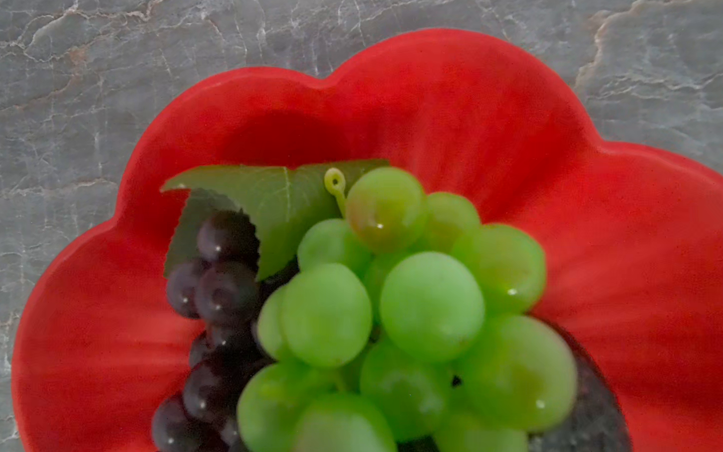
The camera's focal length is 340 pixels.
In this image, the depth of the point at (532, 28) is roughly 167 mm.
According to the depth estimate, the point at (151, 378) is 137 mm from the camera.
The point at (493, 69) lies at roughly 115 mm from the camera.
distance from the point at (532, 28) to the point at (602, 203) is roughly 92 mm
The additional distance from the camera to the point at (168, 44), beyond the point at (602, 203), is 55 mm.
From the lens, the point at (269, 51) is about 172 mm away.
